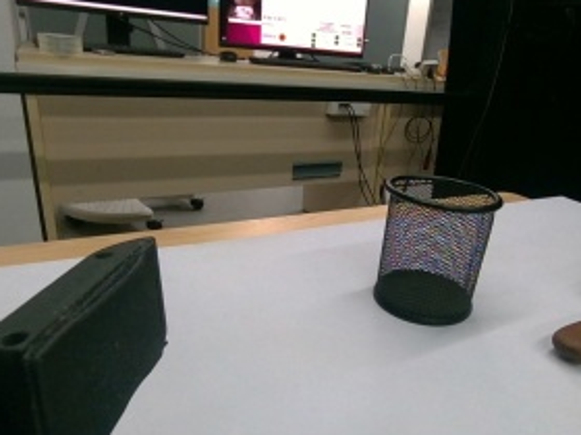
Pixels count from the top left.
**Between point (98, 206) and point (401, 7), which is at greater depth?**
Point (401, 7) is deeper.

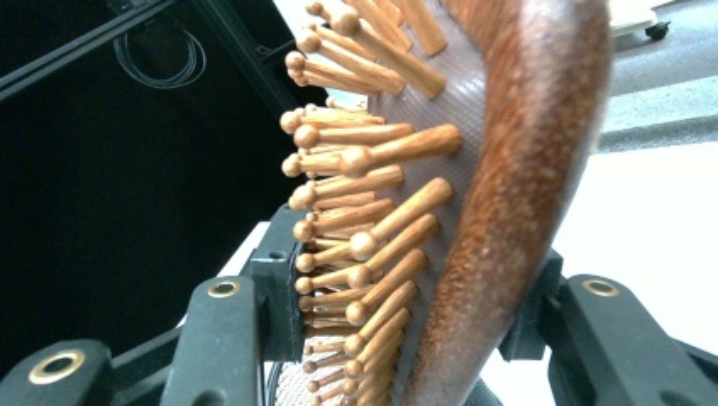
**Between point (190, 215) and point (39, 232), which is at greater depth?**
Point (190, 215) is deeper.

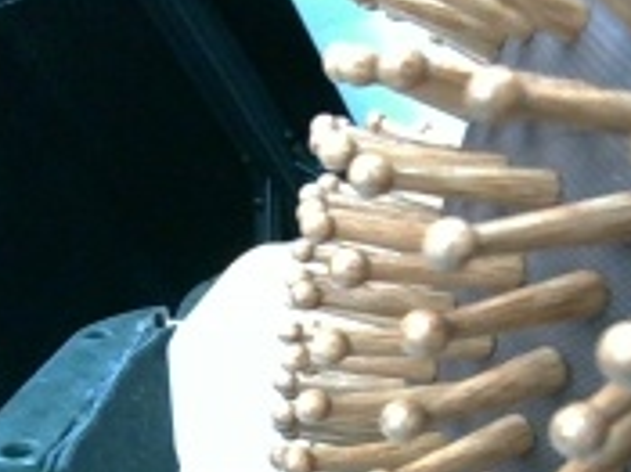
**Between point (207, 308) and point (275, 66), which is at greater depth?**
Point (275, 66) is deeper.

